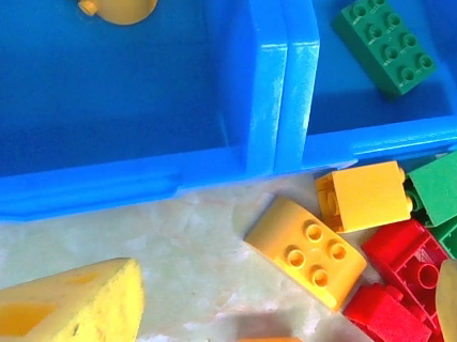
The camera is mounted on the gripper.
(1) Moving the yellow brick located at <288, 235> only sideways to close the gap with the small red plastic brick located at <376, 310>, does it go right or left?
Solution: right
(2) Assuming x increases rightward, does the small red plastic brick located at <376, 310> have a larger x-coordinate than the image's centre pixel?
Solution: yes
